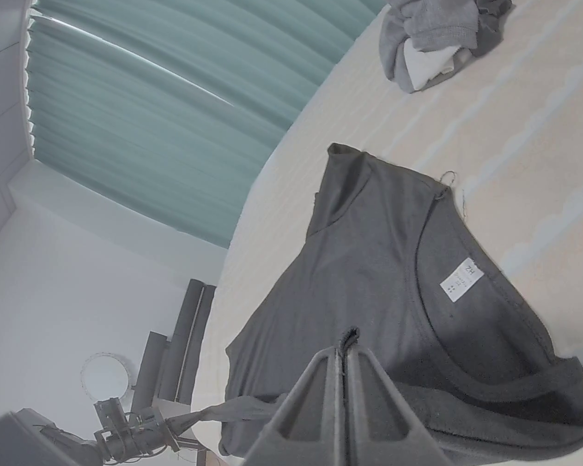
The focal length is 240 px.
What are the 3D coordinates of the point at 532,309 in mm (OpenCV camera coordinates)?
(142, 49, 95)

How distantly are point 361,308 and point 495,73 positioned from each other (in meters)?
0.30

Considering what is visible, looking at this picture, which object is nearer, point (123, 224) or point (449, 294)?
point (449, 294)

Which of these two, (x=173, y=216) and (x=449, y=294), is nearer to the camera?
(x=449, y=294)

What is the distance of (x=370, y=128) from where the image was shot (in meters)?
0.38

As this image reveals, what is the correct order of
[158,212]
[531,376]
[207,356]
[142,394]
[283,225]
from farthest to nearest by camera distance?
[158,212] > [142,394] > [207,356] > [283,225] > [531,376]

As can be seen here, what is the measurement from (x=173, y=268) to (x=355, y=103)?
7.987 feet

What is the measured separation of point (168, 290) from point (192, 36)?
7.113 ft

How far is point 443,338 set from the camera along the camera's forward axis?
0.460 feet

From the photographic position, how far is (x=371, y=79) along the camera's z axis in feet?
1.60

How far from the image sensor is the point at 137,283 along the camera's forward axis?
2.18 metres

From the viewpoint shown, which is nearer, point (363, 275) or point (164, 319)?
point (363, 275)

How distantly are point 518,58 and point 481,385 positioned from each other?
0.30 m

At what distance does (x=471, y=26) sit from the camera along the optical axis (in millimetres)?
163

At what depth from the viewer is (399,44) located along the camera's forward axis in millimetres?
293

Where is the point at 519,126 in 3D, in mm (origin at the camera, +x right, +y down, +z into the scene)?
(188, -91, 133)

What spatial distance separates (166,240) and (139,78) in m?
1.59

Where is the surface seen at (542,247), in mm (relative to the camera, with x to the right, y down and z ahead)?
(157, 11, 100)

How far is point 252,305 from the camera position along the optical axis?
576 millimetres

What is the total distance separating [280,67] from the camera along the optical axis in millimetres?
1311

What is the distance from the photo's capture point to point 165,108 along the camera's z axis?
1.59 metres

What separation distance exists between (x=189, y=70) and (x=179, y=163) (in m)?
0.81

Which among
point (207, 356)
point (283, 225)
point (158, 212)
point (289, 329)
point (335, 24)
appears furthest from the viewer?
point (158, 212)
